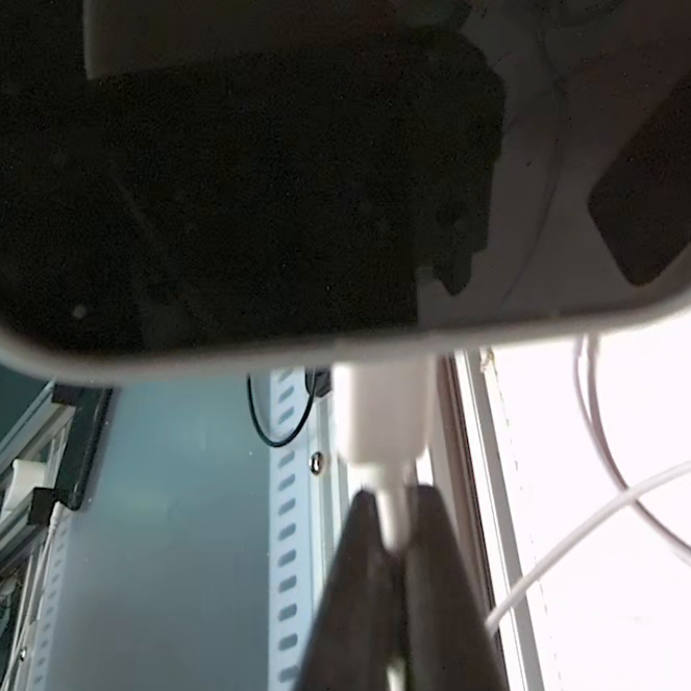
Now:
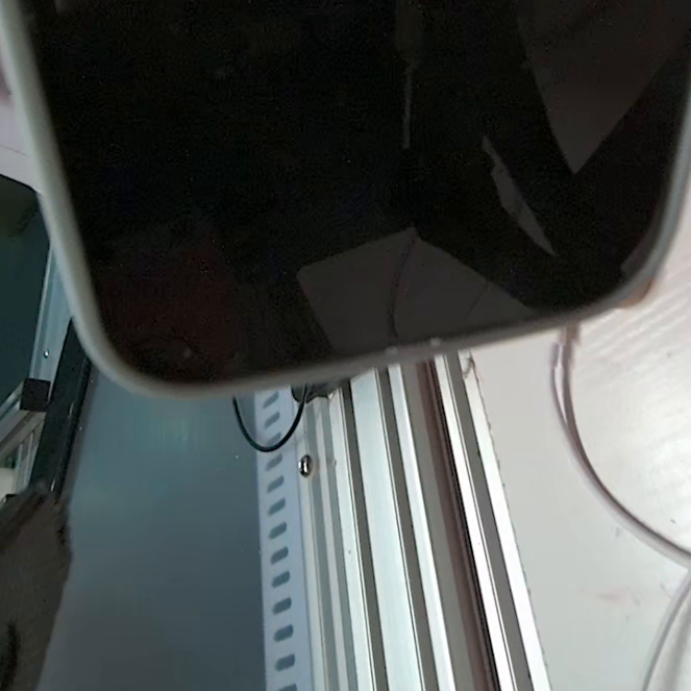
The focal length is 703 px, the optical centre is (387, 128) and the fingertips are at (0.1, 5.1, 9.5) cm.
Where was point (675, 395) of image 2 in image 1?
out of view
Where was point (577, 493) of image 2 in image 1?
[605, 501]
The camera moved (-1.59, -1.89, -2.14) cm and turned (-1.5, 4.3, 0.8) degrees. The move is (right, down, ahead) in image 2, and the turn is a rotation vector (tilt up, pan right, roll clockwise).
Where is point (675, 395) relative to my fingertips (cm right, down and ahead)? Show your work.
In image 1: out of view, so can't triangulate
Depth ~ 23.8 cm
Right of the camera ~ 9.8 cm
Down from the camera ~ 8.5 cm
Offset = (right, down, depth) - fingertips = (9.8, 8.5, 23.8) - (0.1, 5.1, 9.5) = (9.7, 3.4, 14.3) cm
Between the fingers? no
